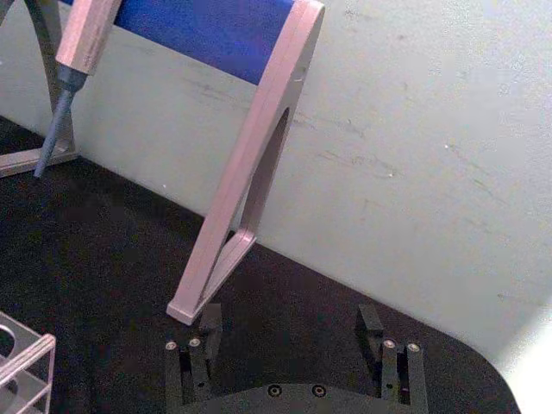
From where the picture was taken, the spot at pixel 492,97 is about 32.9 cm away.
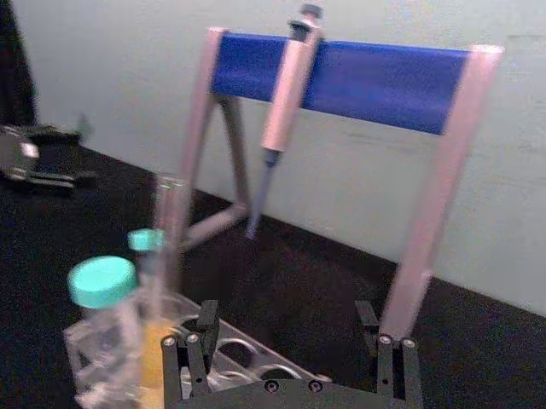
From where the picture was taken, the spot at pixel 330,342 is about 33.0 cm away.
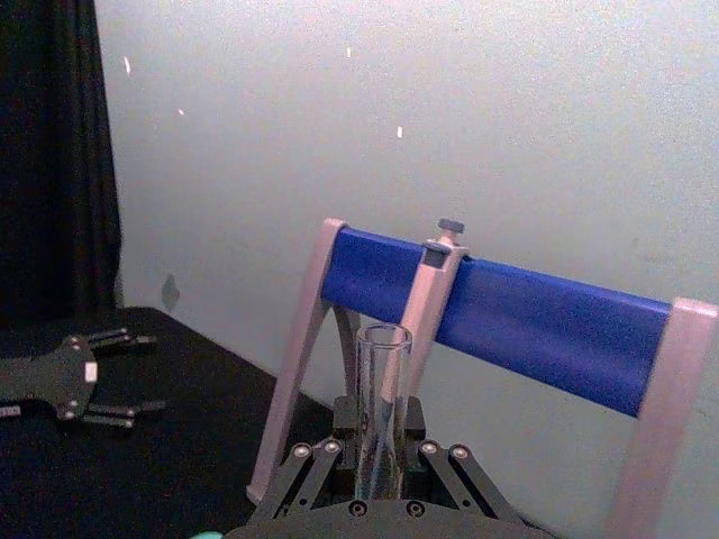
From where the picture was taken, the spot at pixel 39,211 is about 86.3 cm away.
